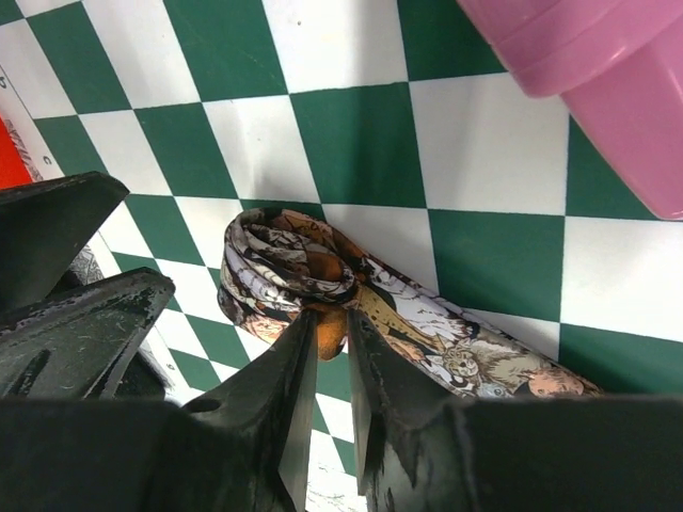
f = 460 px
depth order point (190, 310) vs point (556, 25) - farther: Point (190, 310)
Euclidean distance point (196, 175) to point (190, 310): 0.10 m
depth separation point (491, 287) to point (196, 175): 0.03 m
camera range to point (434, 141): 0.12 m
depth of point (317, 173): 0.15 m
point (671, 64) range from camera: 0.07 m
distance from point (491, 287) to point (317, 173): 0.07 m
